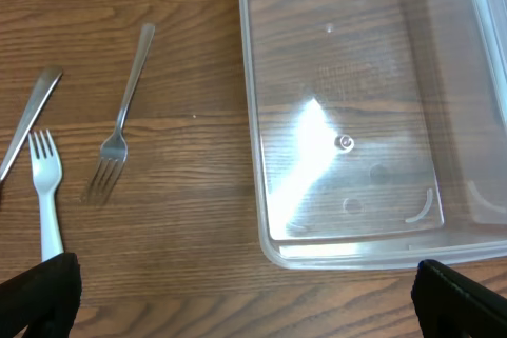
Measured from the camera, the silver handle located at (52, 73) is 12.8 inches away.
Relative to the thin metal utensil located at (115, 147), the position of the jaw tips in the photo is lower.
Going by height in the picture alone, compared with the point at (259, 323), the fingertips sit higher.
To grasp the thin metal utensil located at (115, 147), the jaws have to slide left.
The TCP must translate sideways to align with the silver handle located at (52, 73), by 7.4 inches left.
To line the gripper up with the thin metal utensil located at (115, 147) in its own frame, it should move 4.7 inches left and 2.5 inches down.
